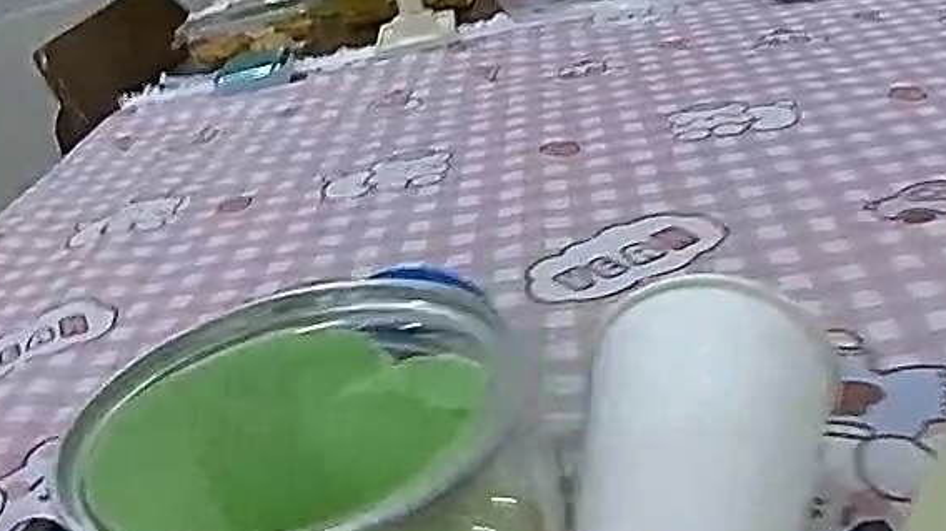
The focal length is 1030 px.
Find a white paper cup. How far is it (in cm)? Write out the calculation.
Position in the image: (711, 377)
Edge pixels: (584, 457), (812, 499)
Apparent size = sqrt((812 - 584)^2 + (499 - 457)^2) = 232 px
True size: about 5.7 cm
Distance = focal length * true size / apparent size = 1030 * 5.7 / 232 = 25.3 cm
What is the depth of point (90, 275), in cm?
56.1
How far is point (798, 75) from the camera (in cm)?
62.4
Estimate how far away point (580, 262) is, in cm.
45.4
